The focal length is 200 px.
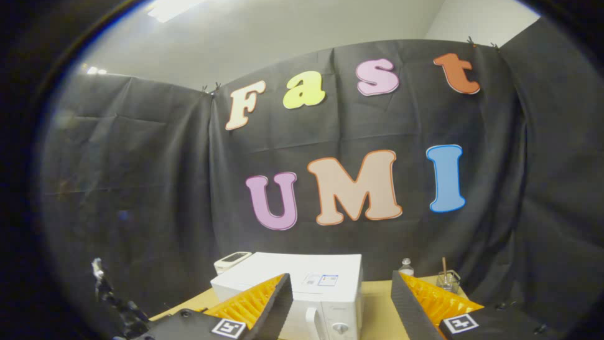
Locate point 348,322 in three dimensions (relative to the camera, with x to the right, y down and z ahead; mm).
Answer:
(88, 405, 335)

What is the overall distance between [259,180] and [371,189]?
541 mm

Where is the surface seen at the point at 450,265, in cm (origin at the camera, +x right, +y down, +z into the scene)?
(62.5, 46.2, 60.1)

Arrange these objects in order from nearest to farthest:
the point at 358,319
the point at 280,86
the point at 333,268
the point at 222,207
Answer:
the point at 358,319
the point at 333,268
the point at 280,86
the point at 222,207

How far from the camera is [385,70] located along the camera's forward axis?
0.761m

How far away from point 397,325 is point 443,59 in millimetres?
1250

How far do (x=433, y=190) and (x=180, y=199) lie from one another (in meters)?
1.249

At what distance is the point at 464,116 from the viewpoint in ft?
1.986

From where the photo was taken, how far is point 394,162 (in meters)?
0.730

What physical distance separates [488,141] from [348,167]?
0.628 metres

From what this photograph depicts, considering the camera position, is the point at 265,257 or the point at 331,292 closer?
the point at 331,292

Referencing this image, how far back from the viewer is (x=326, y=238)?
32.82 inches

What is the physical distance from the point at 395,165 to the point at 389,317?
2.148ft

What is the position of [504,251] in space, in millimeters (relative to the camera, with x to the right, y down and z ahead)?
(896, 394, 480)

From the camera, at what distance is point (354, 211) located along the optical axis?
0.785m

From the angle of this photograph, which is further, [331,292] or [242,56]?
[242,56]

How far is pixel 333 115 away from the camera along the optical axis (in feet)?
2.793

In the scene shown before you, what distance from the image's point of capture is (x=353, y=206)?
788 mm

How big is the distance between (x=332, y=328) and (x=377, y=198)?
566 millimetres

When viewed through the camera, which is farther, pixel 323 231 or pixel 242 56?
pixel 242 56

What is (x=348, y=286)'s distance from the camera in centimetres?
40.2

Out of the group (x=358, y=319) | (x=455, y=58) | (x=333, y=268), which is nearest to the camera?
(x=358, y=319)

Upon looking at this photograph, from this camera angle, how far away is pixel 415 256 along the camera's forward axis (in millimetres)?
674
